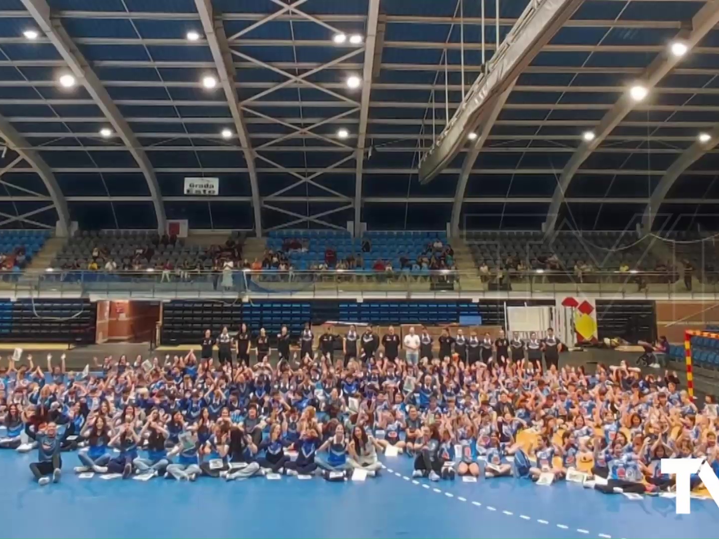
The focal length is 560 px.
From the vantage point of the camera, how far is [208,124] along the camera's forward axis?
25.8 metres

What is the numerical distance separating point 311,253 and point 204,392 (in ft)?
57.5

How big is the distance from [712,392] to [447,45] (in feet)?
47.6

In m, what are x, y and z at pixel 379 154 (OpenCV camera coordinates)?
(1.00, -5.95, 29.29)

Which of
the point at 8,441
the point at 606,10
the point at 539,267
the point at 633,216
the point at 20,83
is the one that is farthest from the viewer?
the point at 633,216

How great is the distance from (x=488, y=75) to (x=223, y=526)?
1006 cm

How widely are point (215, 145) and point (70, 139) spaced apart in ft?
23.4

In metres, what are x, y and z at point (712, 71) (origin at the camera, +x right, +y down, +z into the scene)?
(13.25, -7.46, 21.63)

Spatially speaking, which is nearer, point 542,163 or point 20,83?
point 20,83

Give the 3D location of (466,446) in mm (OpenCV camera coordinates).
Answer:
(2270, 3780, 12066)

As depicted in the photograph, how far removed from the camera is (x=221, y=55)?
19.6 metres

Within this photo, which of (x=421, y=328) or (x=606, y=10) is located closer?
(x=606, y=10)

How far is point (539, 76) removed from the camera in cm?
2213

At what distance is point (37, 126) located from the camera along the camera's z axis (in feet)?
84.6

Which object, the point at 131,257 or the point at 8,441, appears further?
the point at 131,257

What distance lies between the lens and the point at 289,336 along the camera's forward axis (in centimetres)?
2725

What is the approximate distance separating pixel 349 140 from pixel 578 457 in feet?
64.3

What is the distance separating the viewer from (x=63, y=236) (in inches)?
1302

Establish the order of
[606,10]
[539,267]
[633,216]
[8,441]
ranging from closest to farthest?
[8,441]
[606,10]
[539,267]
[633,216]

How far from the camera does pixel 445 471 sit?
1151 centimetres

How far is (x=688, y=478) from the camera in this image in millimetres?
10529

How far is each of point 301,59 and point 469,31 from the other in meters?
6.16

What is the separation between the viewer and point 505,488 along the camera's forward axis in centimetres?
1102
